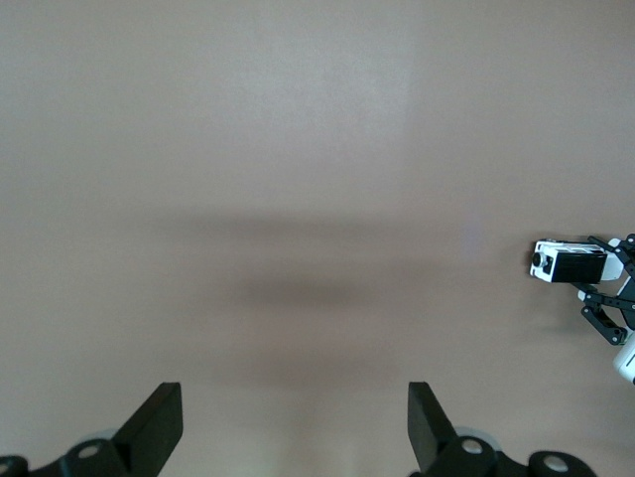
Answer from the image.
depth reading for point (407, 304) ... 55 cm
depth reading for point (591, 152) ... 51 cm
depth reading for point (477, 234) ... 53 cm
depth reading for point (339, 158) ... 50 cm
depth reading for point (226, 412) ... 59 cm
